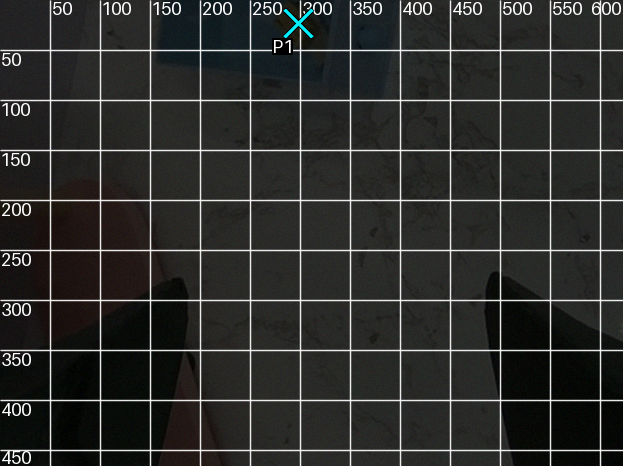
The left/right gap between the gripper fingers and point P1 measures 3.0 cm to the left.
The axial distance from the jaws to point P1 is 31.1 cm.
